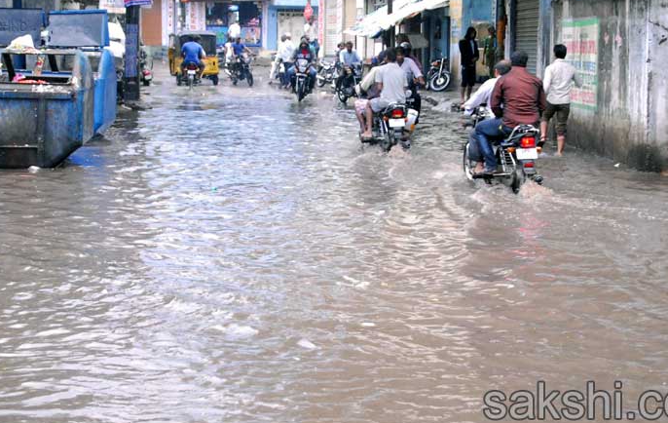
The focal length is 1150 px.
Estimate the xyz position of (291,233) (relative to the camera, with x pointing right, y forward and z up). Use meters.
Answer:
(-0.35, 9.48, -0.18)

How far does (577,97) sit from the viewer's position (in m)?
17.0

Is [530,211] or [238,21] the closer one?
[530,211]

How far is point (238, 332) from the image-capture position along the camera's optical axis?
245 inches

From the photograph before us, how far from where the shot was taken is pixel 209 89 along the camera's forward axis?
34744mm

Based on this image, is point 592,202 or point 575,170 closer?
point 592,202

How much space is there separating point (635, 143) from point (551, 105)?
2009mm

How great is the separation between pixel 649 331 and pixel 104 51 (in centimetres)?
1279

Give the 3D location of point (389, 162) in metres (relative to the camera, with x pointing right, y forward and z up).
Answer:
(0.73, 15.02, 0.64)

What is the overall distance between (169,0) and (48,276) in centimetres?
5912

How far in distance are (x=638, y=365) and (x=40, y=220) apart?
601cm

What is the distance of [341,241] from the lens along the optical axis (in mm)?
9136

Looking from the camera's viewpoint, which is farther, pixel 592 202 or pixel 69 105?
pixel 69 105

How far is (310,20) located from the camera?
54852 mm

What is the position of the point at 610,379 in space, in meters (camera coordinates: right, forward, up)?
(1.28, 5.34, -0.78)

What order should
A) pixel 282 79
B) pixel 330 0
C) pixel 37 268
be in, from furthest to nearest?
pixel 330 0
pixel 282 79
pixel 37 268

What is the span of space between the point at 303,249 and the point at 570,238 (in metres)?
2.20

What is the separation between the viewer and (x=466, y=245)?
8.96 metres

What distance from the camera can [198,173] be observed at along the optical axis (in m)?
13.7

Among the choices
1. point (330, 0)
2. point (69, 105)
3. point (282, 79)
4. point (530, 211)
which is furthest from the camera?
point (330, 0)

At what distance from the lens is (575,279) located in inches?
301

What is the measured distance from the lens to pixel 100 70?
55.5 feet

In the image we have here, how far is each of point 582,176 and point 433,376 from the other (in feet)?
27.8
